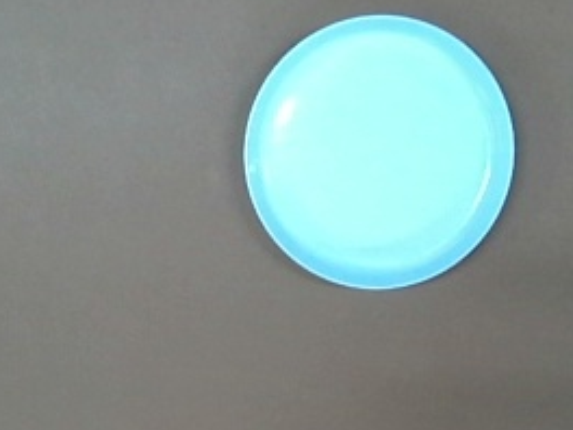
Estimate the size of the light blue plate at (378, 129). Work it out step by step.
Real size ≈ 18.5 cm
Opposite edges: (379, 16), (379, 287)
Size in pixels = 287 - 16 = 271 px
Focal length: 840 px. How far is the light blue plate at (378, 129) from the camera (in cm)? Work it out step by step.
Depth = focal length * real size / size in pixels = 840 * 18.5 / 271 = 57.3 cm
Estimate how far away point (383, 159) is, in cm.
59.4
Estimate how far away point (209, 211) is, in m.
0.61
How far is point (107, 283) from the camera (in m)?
0.63
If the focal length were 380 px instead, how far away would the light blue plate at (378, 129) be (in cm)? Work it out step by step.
Depth = focal length * real size / size in pixels = 380 * 18.5 / 271 = 25.9 cm
